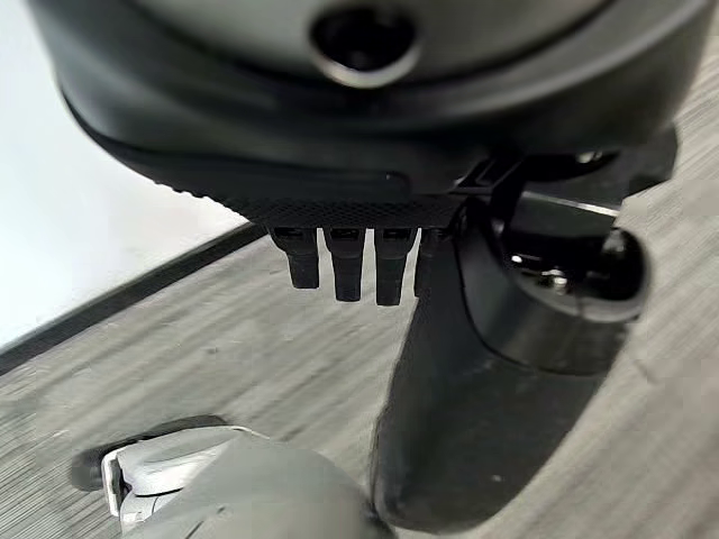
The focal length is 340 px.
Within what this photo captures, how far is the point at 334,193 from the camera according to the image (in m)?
0.065

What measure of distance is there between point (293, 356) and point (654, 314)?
0.721 metres

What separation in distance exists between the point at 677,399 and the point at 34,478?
109.6cm

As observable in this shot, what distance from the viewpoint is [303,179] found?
0.062 m

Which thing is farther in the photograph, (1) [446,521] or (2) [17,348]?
(2) [17,348]

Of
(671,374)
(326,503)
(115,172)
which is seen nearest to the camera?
(326,503)

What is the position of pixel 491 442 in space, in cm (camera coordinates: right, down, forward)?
(2.3, 3.2, 6.9)

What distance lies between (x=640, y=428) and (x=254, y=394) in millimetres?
697

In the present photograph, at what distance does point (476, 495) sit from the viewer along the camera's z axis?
0.247 feet

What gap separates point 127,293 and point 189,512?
1.658 feet

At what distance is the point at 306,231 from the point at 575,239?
3.04 inches

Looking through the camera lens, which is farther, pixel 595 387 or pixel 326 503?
pixel 326 503

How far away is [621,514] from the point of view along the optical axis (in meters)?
0.580

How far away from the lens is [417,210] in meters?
0.079

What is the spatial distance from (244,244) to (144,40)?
607 mm

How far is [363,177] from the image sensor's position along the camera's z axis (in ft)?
0.199

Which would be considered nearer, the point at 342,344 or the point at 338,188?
the point at 338,188

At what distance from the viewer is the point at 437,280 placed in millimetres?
66

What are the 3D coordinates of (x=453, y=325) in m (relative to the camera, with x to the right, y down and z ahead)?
(0.014, 0.008, 0.063)

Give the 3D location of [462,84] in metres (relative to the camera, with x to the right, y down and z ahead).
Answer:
(0.012, -0.027, 0.047)

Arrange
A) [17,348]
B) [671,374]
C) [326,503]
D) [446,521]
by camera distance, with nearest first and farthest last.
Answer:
1. [446,521]
2. [326,503]
3. [17,348]
4. [671,374]

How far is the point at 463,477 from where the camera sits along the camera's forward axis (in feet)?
0.241

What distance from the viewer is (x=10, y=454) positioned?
1.598 ft
